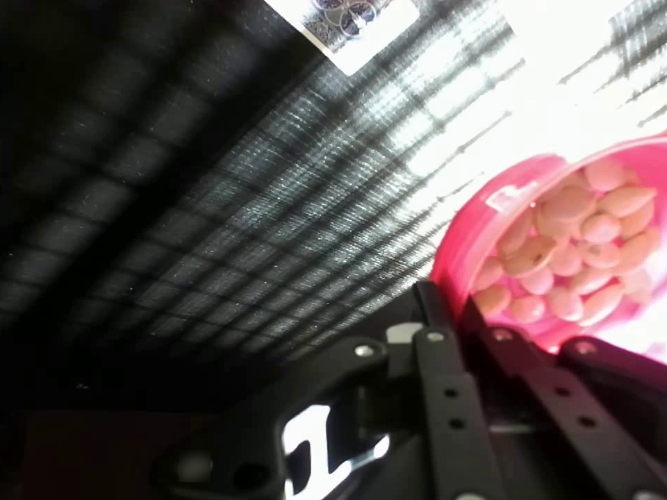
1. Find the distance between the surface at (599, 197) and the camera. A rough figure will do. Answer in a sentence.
The surface at (599, 197) has a depth from the camera of 18 cm.
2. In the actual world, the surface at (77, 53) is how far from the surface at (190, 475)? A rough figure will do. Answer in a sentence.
A string stretched from the surface at (77, 53) to the surface at (190, 475) would measure 30 cm.
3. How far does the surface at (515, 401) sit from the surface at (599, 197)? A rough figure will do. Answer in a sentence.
The surface at (515, 401) lies at a distance from the surface at (599, 197) of about 11 cm.
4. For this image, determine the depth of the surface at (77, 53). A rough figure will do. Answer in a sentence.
The surface at (77, 53) sits 30 cm from the camera.
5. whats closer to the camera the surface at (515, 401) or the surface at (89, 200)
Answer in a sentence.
In the comparison between the surface at (515, 401) and the surface at (89, 200), the closer to the camera is the surface at (515, 401).
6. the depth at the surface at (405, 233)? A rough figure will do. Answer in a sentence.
Looking through the camera, the surface at (405, 233) is about 59 cm away.
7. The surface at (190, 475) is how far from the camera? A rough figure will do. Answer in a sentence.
The distance between the lens and the surface at (190, 475) is 8 cm.
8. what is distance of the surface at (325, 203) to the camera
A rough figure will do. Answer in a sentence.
Judging by eye, the surface at (325, 203) is 50 cm from the camera.
